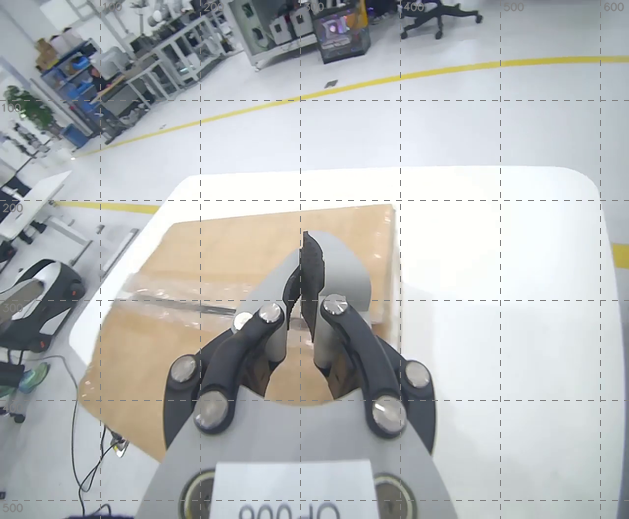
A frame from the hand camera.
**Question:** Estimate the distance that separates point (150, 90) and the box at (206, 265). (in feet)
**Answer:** 18.8 ft

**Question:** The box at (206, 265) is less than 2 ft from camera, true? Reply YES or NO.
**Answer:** YES

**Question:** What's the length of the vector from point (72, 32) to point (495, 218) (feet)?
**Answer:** 22.5 ft

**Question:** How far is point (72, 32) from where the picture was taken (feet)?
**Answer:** 12.1 ft

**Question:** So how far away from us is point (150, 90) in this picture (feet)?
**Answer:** 13.9 ft

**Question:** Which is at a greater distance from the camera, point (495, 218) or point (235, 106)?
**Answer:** point (235, 106)

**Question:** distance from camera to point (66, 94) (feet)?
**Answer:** 13.0 ft

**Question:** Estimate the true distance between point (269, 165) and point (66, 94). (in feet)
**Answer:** 17.2 ft

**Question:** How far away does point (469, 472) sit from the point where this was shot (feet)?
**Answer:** 0.7 ft

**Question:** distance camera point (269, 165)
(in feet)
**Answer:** 5.7 ft

